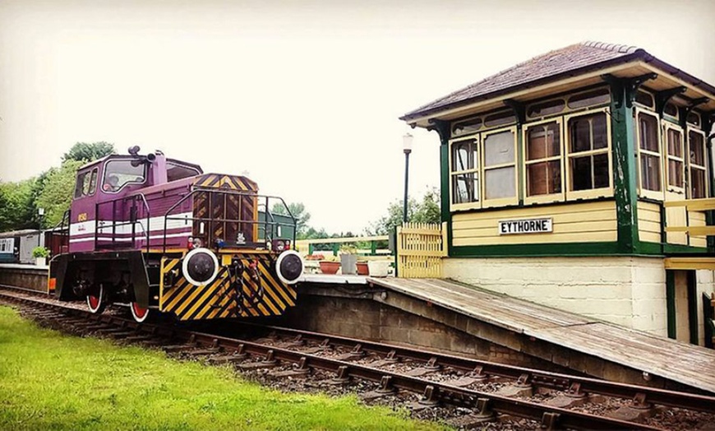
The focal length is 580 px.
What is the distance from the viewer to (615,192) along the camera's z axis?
8.43m

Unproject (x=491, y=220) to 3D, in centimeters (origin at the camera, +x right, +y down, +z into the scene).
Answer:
(231, 9, 998)

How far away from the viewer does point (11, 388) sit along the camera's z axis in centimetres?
586

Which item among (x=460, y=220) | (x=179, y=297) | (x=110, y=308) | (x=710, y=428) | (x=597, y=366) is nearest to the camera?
(x=710, y=428)

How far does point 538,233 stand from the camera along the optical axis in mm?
9289

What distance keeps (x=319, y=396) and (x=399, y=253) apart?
442 cm

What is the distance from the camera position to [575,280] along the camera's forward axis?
874 centimetres

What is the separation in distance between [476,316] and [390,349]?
49.7 inches

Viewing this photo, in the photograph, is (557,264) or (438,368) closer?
(438,368)

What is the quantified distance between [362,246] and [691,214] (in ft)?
52.5

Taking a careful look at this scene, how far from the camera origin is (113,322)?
442 inches

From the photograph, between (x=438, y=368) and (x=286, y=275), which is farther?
(x=286, y=275)

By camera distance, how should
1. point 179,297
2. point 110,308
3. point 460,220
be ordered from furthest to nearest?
point 110,308 > point 460,220 > point 179,297

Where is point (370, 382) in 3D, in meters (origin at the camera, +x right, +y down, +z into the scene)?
(0.14, 1.85, 6.43)

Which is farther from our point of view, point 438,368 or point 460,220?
point 460,220

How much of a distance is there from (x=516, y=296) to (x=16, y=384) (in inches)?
279

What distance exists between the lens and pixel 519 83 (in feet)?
29.8

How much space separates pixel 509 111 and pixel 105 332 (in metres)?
8.02

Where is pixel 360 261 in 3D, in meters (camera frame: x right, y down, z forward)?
(0.07, 1.06, 13.47)

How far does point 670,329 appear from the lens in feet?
28.3

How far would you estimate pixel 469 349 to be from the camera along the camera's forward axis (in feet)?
25.6

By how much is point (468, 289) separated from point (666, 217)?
10.8 feet

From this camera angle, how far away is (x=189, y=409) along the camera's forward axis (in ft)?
16.7
